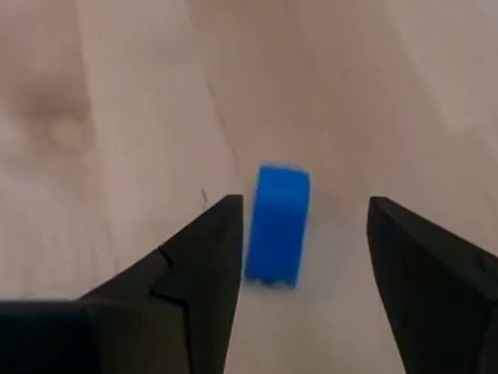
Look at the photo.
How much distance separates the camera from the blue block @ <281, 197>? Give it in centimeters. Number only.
13.7
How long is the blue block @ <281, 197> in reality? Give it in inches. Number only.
1.4
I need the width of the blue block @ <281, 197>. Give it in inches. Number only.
0.6
